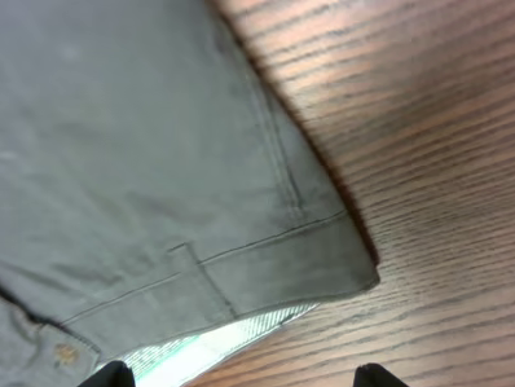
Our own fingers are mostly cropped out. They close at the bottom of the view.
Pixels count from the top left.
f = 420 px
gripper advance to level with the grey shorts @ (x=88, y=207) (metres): 0.14
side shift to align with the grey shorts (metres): left: 0.08
